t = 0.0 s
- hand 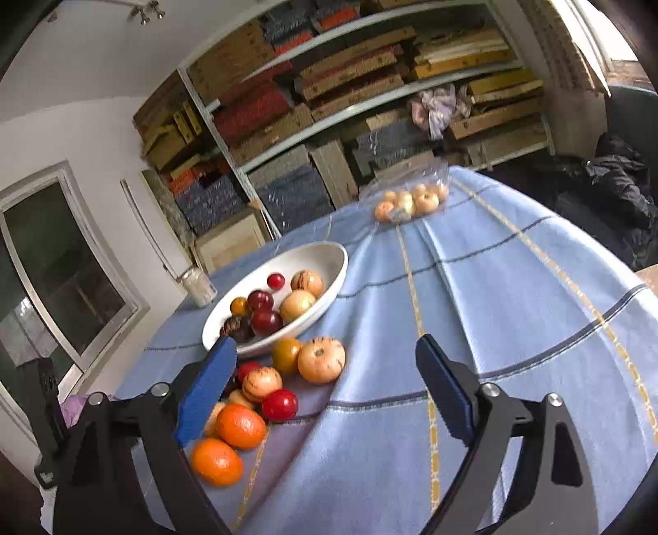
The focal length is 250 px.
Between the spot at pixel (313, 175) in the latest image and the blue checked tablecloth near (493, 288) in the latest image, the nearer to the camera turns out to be the blue checked tablecloth near (493, 288) in the latest image.
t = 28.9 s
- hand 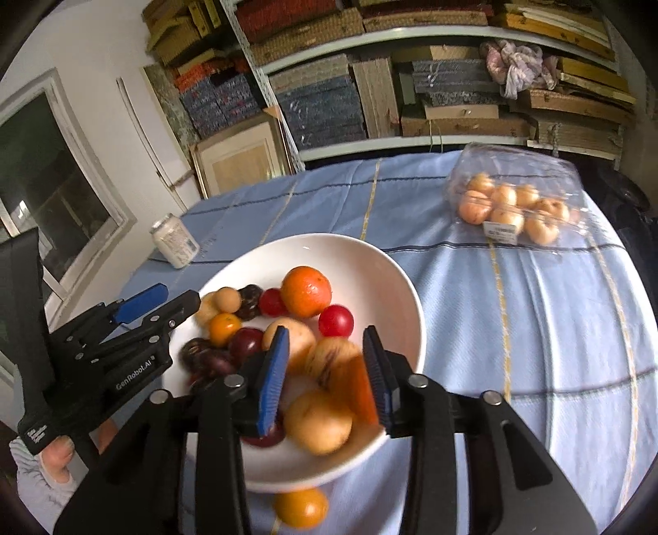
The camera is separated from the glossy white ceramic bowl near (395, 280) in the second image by 210 mm.
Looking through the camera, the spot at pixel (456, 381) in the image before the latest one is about 71 mm away.
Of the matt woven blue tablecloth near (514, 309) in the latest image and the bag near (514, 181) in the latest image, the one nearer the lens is the matt woven blue tablecloth.
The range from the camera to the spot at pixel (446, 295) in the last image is 216 mm.
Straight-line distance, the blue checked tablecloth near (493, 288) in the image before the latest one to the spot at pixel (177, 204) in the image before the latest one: 1981 mm.
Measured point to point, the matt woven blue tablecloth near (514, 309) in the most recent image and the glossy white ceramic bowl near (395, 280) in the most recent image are 118 mm apart.
